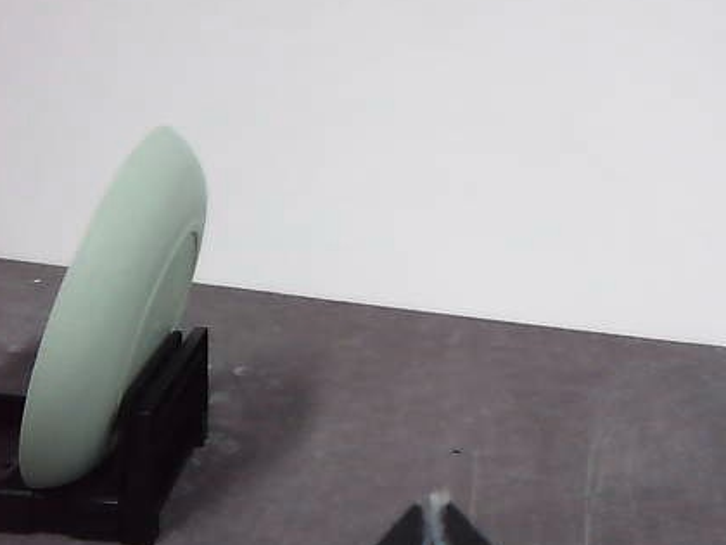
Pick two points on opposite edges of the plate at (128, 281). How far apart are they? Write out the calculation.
Real size ≈ 18.1 cm
Opposite edges: (33, 487), (191, 151)
Apparent size = sqrt((191 - 33)^2 + (487 - 151)^2) = 371 px
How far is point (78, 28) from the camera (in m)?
0.700
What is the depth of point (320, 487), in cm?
47.9
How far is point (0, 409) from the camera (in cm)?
48.6
